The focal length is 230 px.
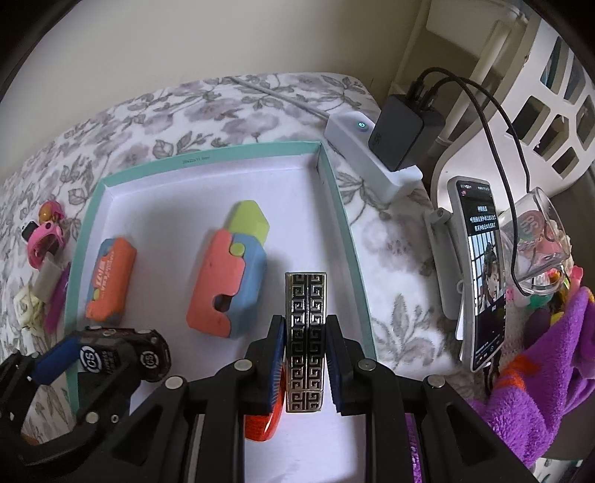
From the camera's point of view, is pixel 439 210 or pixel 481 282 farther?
pixel 439 210

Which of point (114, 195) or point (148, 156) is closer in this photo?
point (114, 195)

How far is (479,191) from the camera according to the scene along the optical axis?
14.3 cm

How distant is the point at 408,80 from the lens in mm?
322

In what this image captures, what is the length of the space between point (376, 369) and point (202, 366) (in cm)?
11.3

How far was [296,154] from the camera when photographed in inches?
7.42

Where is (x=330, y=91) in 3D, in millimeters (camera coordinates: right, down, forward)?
(45, -267, 284)

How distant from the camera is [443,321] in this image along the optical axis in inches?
6.52

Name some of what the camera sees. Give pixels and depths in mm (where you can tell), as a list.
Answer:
- black-and-silver patterned bar (306,334): 108 mm
- phone (480,275): 137 mm
- white power strip (372,164): 191 mm
- purple cloth (539,372)

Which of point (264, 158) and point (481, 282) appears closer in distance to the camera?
point (481, 282)

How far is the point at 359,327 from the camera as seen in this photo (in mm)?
137

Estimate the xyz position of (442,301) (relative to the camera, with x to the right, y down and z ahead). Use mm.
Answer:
(117, 33, 163)

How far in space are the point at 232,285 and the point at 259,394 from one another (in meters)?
0.08

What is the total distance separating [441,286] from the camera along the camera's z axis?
168 millimetres

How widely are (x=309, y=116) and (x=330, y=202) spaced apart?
6.13 inches

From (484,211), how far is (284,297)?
0.18 metres

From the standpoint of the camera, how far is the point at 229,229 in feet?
0.50

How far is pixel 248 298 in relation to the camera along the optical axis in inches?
5.29
